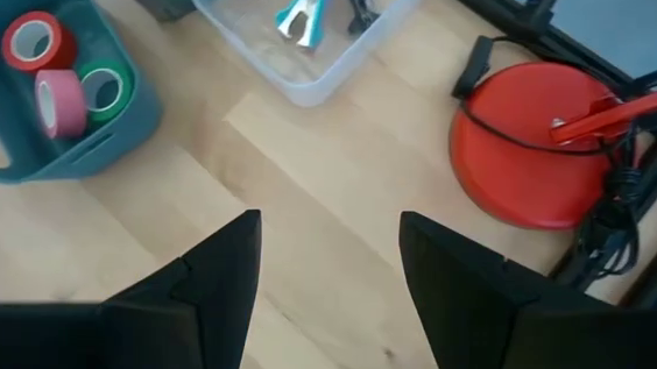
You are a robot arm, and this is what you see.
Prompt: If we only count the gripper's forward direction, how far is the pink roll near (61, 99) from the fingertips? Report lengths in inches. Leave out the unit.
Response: 9.2

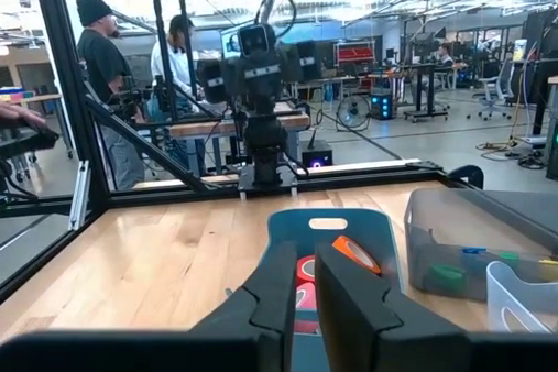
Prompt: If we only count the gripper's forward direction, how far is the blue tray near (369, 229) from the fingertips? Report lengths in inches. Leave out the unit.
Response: 11.6

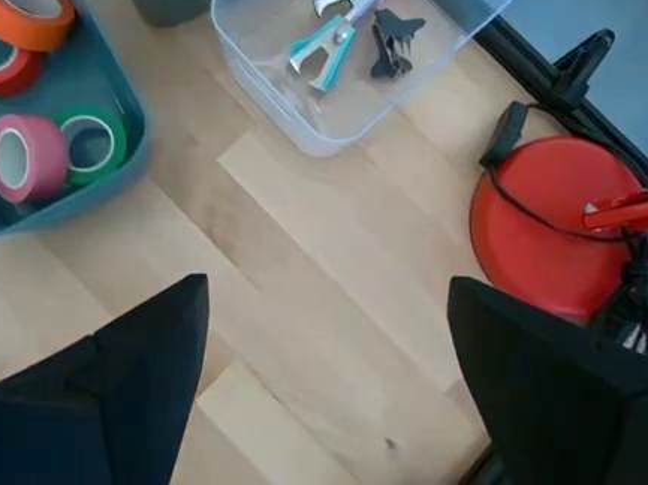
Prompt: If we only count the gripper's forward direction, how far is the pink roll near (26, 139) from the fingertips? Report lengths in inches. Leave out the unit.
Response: 9.1

